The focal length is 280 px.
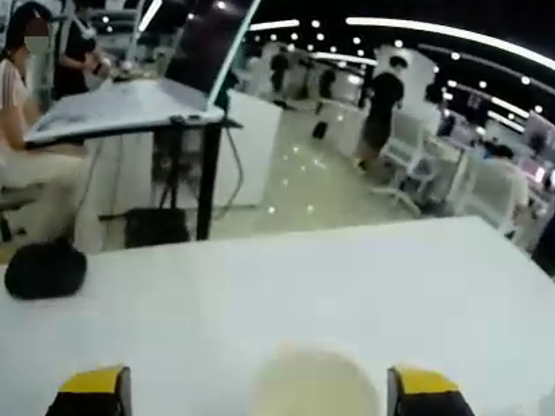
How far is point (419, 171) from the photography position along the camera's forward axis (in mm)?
2715

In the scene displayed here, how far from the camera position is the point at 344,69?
4470 mm

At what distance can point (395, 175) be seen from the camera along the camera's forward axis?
3.113m

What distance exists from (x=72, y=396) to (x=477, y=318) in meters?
0.463

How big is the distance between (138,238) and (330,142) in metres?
3.847

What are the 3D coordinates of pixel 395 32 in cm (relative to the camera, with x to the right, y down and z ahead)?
(206.7, -310.3, 400.0)

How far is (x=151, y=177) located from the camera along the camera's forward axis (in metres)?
1.628

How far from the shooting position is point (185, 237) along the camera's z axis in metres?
1.454

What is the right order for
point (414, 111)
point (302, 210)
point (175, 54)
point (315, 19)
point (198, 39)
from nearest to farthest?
point (198, 39)
point (175, 54)
point (302, 210)
point (414, 111)
point (315, 19)

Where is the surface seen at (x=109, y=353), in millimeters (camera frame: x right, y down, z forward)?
(-134, 113, 178)

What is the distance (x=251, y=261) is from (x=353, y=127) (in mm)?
4118

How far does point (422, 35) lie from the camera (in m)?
3.845

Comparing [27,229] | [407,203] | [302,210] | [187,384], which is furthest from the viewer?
[407,203]

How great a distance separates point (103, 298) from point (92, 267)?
0.051m

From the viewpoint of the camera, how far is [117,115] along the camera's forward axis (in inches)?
12.46

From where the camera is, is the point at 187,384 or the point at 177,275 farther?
the point at 177,275

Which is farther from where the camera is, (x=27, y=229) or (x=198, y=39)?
(x=27, y=229)

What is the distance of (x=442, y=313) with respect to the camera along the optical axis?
32.1cm

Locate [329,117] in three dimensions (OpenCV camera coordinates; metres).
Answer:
(0.881, -1.537, 4.630)

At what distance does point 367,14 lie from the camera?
3.796 metres

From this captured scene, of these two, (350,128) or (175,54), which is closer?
(175,54)

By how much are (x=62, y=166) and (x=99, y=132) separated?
97.9 centimetres

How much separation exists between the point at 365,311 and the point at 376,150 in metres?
3.367
